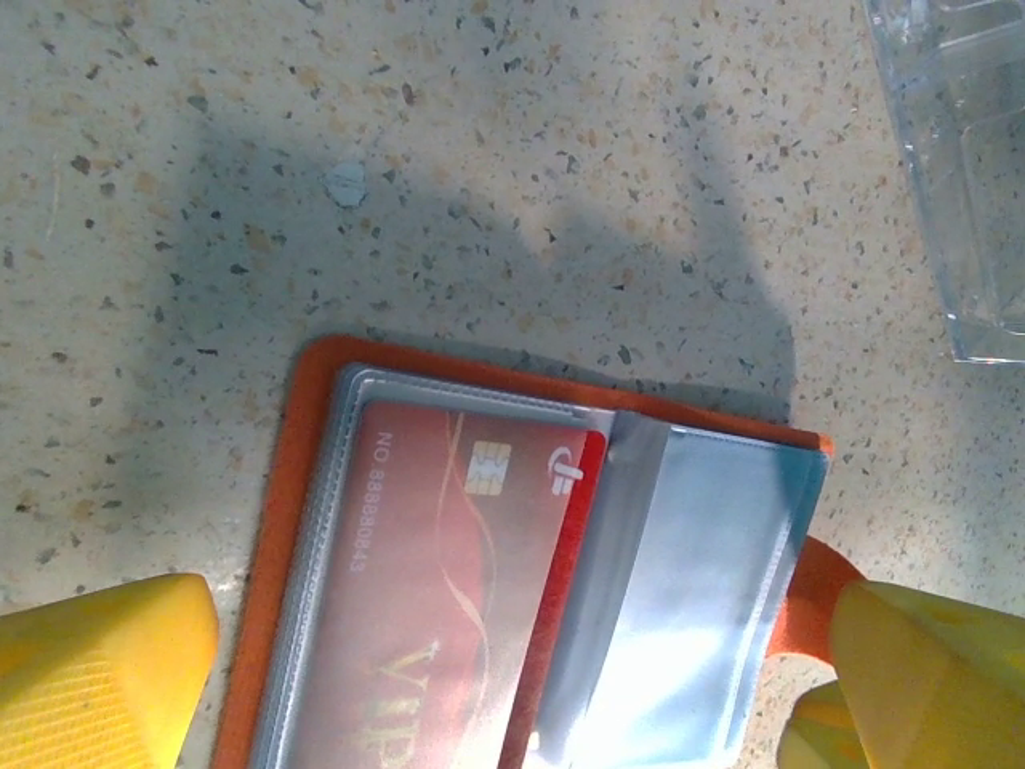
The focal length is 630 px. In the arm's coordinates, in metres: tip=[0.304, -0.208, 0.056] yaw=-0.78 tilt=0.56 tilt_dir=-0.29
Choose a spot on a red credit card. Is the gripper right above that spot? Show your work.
Red credit card: at (465, 503)
Going straight down, the gripper lands at: (438, 525)
Gap right in the picture ~ 0.006 m
Gap up in the picture ~ 0.004 m
Picture right, in the arm's axes = (cos(yaw), sin(yaw)) = (cos(-0.78), sin(-0.78)) = (0.711, -0.703)
Picture up, in the arm's axes = (-sin(yaw), cos(yaw)) = (0.703, 0.711)
Move = gap right * picture right + gap up * picture up = 0.006 * (0.711, -0.703) + 0.004 * (0.703, 0.711) = (0.007, -0.001) m
Goal = tip + move = (0.304, -0.208) + (0.007, -0.001) = (0.311, -0.209) m
Distance to move = sqrt(0.007**2 + (-0.001)**2) = 0.007 m
Lined up (within 0.02 m)? 0.007 < 0.02, so yes
